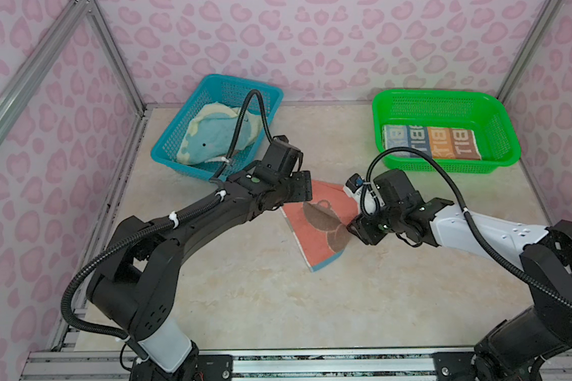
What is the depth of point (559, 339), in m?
0.472
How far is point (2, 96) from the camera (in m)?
0.702
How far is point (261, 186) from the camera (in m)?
0.652
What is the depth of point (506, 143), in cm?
102.7
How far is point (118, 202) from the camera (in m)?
1.029
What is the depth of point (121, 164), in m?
1.146
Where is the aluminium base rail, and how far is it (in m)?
(54, 373), 0.760 m
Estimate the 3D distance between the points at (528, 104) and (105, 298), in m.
1.187
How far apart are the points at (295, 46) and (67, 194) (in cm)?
70.9
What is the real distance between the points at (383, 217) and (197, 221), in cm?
40.6
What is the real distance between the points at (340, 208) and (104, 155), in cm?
68.6
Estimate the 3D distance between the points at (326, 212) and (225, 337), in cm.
35.5
